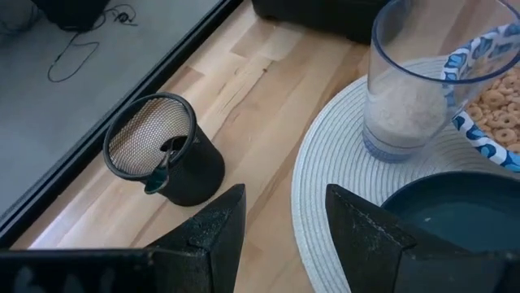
Fingertips: closer than 30 centimeters to the blue-and-white patterned bowl @ (491,47)? (Y/N)
=> Y.
